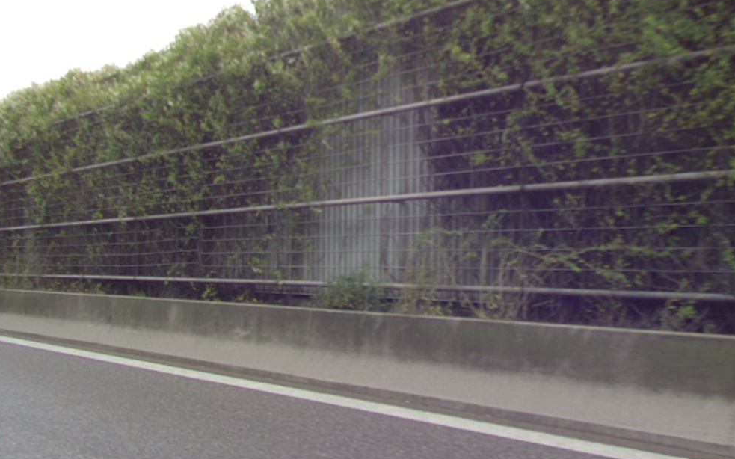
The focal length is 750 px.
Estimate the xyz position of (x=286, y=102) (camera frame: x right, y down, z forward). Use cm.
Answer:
(-107, -168, 1034)

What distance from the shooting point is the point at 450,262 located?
27.2 ft

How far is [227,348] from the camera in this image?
973cm

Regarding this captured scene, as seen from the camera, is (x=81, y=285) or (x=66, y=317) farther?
(x=81, y=285)

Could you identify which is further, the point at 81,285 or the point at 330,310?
the point at 81,285

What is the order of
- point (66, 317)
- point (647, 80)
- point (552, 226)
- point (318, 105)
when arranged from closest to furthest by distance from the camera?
point (647, 80) < point (552, 226) < point (318, 105) < point (66, 317)

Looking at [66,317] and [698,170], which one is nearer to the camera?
[698,170]

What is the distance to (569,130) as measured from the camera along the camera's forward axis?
6.69m

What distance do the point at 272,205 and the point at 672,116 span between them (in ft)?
18.7

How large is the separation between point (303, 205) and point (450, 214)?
2.47m

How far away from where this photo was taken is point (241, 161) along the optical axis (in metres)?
10.8

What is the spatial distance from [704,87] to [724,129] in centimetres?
50

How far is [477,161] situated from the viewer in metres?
7.84

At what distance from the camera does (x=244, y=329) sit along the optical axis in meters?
9.60

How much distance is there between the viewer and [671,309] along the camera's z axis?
6.17 m

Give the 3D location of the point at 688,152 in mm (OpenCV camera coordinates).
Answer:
(2797, -653, 6277)

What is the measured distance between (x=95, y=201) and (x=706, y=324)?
11580 mm

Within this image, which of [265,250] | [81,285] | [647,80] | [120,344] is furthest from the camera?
[81,285]

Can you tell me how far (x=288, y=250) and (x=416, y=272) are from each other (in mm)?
3138

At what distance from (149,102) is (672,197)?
379 inches

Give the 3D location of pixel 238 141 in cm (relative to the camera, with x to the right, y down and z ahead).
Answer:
(-181, -122, 1093)

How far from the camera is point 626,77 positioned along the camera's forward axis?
6.65m

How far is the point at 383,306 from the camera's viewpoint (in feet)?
28.9
